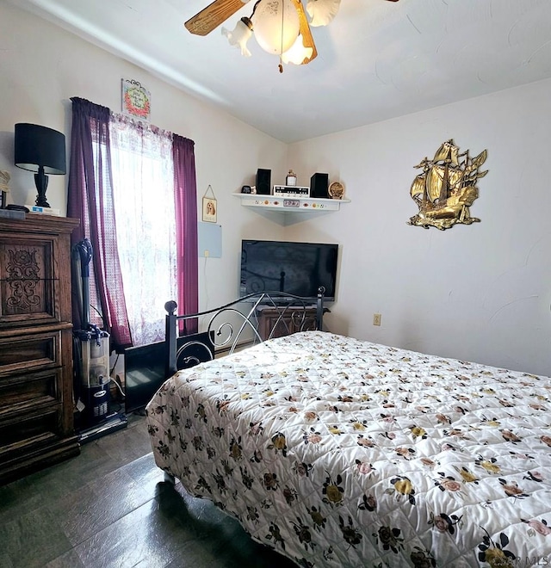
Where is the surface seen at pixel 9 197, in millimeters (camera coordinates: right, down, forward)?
(-1575, -511, 1745)

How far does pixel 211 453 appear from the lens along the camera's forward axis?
1.24 metres

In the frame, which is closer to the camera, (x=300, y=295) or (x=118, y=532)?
(x=118, y=532)

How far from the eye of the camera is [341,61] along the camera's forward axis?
6.72 feet

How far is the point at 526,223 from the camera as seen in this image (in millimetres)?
2303

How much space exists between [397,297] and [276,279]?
1.25 metres

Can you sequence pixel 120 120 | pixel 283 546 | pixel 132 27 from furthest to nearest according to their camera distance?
pixel 120 120
pixel 132 27
pixel 283 546

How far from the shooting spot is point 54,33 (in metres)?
1.85

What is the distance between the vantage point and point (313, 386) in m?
1.39

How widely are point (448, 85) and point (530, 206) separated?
44.7 inches

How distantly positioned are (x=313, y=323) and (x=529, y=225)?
202 centimetres

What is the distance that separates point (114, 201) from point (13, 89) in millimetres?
773

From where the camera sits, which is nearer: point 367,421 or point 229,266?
point 367,421

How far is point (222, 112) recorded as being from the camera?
9.57 feet

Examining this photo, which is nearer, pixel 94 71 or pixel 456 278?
pixel 94 71

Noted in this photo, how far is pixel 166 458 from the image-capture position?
4.82ft

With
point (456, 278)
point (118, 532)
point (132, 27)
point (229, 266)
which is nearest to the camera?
point (118, 532)

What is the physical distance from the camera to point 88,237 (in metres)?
2.03

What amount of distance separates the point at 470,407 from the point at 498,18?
207 cm

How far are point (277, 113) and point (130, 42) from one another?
1351 mm

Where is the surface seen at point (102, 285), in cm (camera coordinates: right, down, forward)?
(-123, 1, 209)

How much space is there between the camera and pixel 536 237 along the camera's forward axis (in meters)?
2.27

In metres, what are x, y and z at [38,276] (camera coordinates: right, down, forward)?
(-1.28, -0.04, 1.60)
